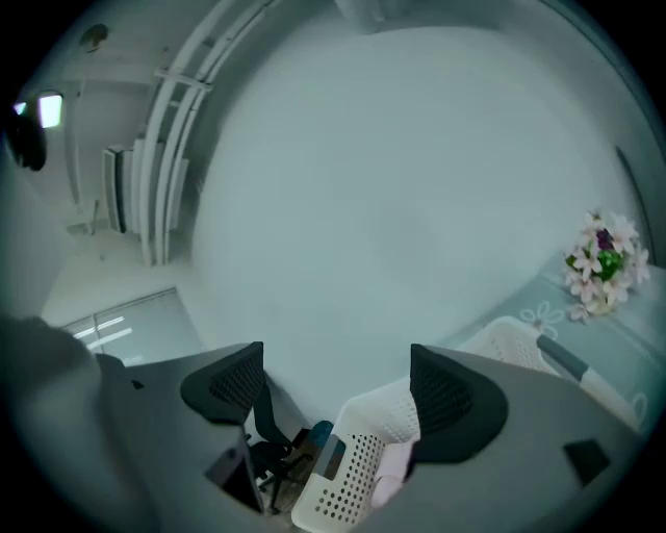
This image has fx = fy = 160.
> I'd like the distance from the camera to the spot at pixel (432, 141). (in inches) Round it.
The depth is 15 inches.
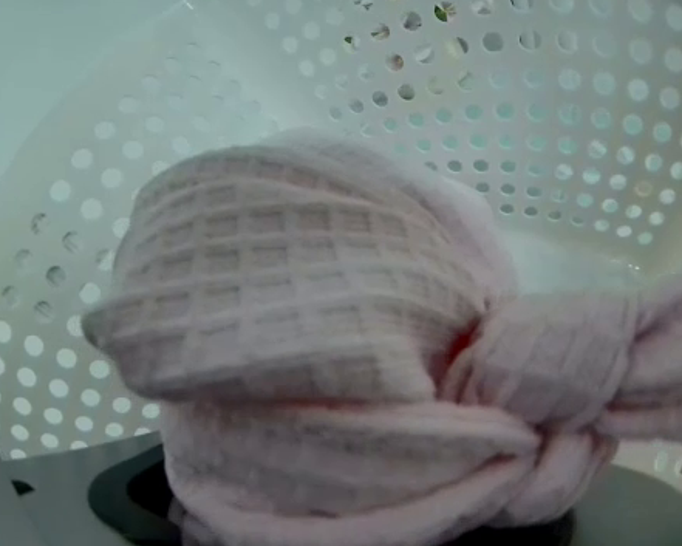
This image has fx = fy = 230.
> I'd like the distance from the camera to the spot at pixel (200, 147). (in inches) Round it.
The depth is 14 inches.
